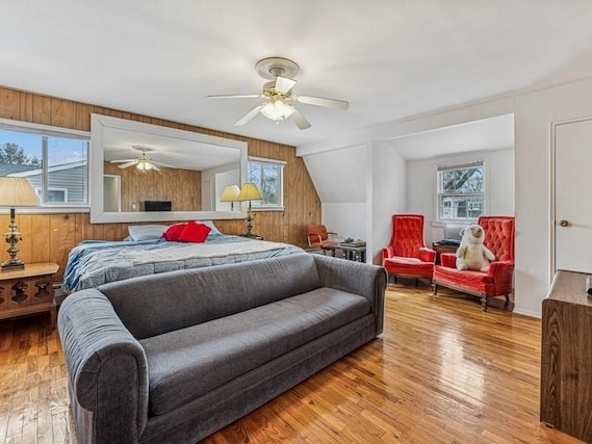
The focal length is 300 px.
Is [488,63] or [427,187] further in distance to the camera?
[427,187]

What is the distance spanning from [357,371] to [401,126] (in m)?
3.40

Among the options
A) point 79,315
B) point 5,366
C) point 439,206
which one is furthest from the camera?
point 439,206

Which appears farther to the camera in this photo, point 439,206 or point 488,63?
point 439,206

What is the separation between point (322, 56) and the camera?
2.44 m

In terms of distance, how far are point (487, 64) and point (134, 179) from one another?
4.10 m

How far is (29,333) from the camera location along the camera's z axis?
112 inches

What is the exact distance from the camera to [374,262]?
4.81 metres

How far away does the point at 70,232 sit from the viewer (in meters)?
3.52

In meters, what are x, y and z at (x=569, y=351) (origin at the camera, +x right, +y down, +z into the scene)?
(1.40, 0.67, 1.54)

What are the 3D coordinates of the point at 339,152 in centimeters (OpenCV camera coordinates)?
(77, -123, 530)

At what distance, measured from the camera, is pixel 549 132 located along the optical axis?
307 cm

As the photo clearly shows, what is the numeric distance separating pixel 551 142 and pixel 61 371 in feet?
15.7

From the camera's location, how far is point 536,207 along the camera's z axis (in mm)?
3189

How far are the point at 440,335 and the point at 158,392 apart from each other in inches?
95.4

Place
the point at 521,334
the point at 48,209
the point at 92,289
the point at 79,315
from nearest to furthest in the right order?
the point at 79,315 → the point at 92,289 → the point at 521,334 → the point at 48,209

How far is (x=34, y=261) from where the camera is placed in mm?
3322

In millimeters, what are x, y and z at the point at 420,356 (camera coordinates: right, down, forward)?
(986, 1060, 2376)

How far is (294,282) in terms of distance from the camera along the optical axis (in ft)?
9.07

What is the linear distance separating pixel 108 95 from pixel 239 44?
6.35 ft

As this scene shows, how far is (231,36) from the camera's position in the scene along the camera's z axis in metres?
2.16

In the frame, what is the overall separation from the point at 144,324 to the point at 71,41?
2.14 m

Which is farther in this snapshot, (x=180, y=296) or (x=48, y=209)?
(x=48, y=209)
